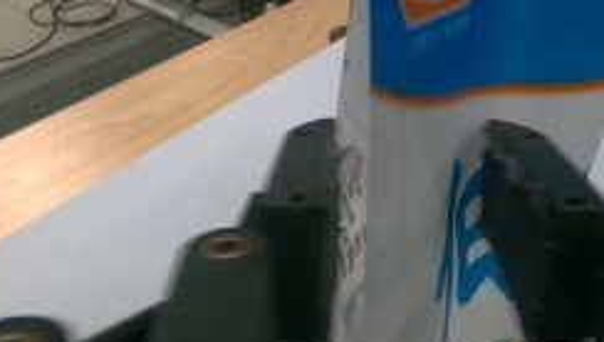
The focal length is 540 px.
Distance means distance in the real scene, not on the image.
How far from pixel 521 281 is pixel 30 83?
1.694 m

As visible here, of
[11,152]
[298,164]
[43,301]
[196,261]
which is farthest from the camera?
[11,152]

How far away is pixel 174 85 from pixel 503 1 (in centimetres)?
32.2

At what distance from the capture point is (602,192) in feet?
0.882

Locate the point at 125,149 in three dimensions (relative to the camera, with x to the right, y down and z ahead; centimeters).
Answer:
(-10.3, -1.2, 33.8)

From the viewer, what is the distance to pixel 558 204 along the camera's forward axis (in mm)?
75

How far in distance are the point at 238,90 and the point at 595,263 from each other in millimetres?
327

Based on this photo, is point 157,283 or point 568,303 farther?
point 157,283

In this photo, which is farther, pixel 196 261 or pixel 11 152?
pixel 11 152

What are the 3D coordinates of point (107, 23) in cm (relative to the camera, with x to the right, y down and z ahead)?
(-61.3, -47.2, 183.0)

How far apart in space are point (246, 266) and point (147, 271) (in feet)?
0.597

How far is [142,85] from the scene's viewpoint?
390 millimetres

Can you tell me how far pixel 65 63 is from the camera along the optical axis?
1649mm

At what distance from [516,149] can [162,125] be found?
292mm

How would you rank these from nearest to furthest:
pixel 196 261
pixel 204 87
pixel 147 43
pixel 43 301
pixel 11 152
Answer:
1. pixel 196 261
2. pixel 43 301
3. pixel 11 152
4. pixel 204 87
5. pixel 147 43

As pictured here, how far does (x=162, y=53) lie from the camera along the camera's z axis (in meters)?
1.691

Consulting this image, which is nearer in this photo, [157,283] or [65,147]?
[157,283]

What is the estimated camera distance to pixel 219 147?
30.6cm

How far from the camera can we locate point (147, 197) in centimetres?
27.8

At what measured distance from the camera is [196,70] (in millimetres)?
405

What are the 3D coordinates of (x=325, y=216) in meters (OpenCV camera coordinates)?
(0.004, 0.007, 0.082)

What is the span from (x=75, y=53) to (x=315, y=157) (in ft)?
5.792

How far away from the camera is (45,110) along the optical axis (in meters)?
1.477
